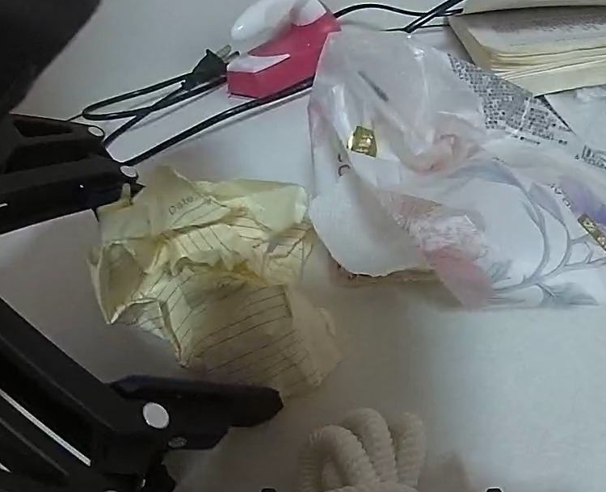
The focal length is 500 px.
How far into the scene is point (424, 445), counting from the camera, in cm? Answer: 13.6 cm.
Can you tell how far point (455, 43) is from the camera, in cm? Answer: 33.4 cm.
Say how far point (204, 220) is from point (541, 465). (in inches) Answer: 5.1 in.
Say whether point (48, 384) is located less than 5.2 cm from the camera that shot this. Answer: No.
